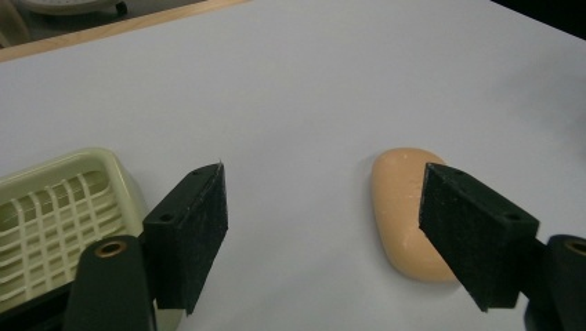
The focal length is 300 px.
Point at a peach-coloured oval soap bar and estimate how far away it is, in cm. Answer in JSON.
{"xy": [413, 257], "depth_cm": 16.5}
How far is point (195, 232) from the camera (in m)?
0.075
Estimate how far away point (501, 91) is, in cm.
28.5
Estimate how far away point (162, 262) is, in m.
0.068
